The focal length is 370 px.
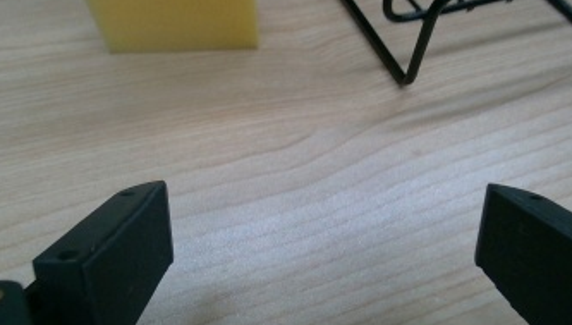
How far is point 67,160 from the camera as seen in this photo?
0.452 feet

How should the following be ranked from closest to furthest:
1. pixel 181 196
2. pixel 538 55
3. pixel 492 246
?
pixel 492 246 < pixel 181 196 < pixel 538 55

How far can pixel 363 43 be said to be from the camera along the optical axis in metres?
0.178

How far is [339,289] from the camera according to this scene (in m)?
0.114

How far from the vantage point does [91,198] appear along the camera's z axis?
129 millimetres

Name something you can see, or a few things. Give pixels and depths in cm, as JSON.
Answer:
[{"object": "sponge", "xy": [169, 12], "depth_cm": 15.6}]

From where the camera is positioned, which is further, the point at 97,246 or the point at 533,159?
the point at 533,159

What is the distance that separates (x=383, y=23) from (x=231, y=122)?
96 millimetres

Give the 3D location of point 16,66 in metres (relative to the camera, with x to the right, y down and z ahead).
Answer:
(-0.119, -0.043, 0.165)

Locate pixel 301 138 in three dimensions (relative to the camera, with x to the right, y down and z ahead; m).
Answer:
(0.006, -0.009, 0.146)

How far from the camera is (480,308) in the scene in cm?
11.1

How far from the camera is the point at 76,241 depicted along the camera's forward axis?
6.5cm

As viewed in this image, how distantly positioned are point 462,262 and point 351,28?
0.120 m

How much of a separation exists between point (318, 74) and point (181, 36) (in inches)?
2.48

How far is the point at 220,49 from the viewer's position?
173mm

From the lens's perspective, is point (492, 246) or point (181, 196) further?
point (181, 196)

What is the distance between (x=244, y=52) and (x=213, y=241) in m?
0.092

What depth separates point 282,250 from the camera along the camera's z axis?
0.120 metres
